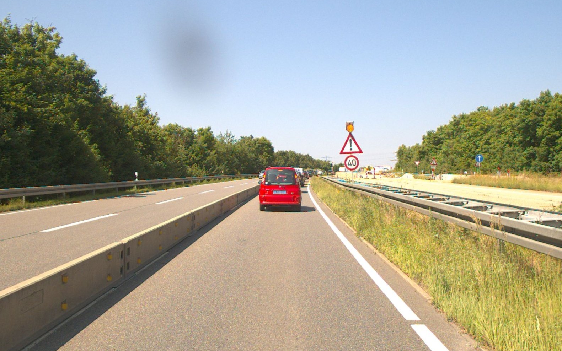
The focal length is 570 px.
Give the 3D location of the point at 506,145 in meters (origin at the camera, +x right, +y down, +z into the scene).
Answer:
(28.35, -3.59, 71.39)

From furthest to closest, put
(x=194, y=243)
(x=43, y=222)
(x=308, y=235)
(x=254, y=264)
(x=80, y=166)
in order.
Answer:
(x=80, y=166)
(x=43, y=222)
(x=308, y=235)
(x=194, y=243)
(x=254, y=264)

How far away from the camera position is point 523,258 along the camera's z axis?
720cm

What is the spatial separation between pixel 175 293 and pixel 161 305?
572 millimetres

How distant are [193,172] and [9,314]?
66964 millimetres

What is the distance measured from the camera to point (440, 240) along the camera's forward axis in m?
9.70

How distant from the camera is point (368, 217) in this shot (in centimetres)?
1397

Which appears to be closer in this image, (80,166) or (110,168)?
(80,166)

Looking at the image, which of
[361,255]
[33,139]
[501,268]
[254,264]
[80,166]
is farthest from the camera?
[80,166]

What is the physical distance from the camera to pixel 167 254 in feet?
34.8

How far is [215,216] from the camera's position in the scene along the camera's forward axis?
17588mm

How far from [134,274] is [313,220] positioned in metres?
10.2

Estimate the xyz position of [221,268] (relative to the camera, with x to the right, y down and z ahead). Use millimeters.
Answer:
(-937, 1404, 9091)

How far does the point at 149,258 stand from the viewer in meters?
9.27

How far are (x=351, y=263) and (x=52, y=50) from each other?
27.3 meters

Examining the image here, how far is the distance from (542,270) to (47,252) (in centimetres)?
854

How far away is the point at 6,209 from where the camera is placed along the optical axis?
21.1 m

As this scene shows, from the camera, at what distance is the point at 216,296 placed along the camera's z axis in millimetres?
7175

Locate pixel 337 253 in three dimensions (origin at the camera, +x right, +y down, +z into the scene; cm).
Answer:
(109, 144, 1113)

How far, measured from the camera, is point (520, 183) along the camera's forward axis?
36805mm

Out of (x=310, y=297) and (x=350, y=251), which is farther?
(x=350, y=251)

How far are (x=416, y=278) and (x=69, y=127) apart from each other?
28.8m

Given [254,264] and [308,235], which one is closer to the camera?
[254,264]
